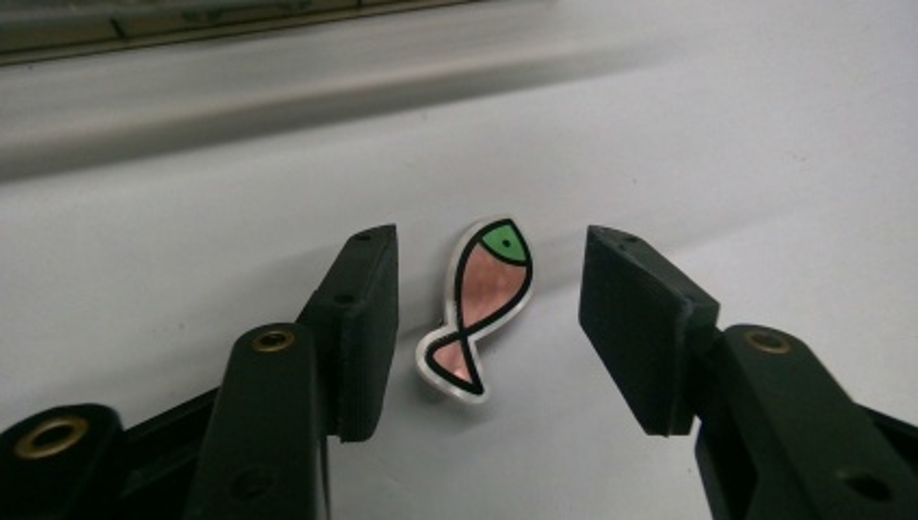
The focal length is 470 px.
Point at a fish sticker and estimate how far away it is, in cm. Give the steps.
Pixel: (488, 276)
Endpoints: (447, 294), (509, 319)
Apparent size = √((509 - 447)² + (319 - 294)²) = 67 px
Physical size ≈ 1.8 cm
Depth = focal length · physical size / apparent size = 470 · 1.8 / 67 = 12.6 cm
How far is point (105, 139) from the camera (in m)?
0.124
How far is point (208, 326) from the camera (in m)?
0.113
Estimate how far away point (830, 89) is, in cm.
19.5
